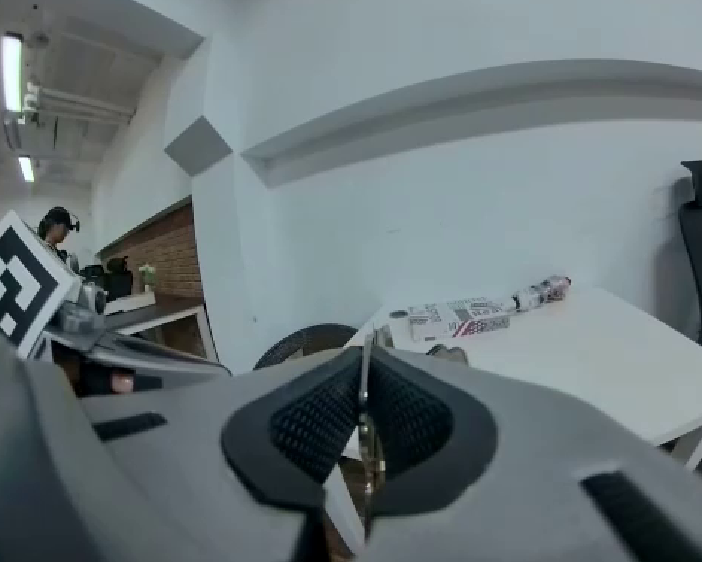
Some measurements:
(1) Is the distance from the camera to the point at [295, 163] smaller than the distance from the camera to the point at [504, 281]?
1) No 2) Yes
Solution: 1)
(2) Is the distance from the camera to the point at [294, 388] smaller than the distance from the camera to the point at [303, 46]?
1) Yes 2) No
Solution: 1)
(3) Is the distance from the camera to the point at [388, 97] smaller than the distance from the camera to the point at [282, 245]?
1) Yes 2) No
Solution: 1)
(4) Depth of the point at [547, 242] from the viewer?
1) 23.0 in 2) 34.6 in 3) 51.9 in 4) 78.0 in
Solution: 1)
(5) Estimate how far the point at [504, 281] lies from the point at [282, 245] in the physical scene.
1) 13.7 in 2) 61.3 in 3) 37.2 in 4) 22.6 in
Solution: 3)
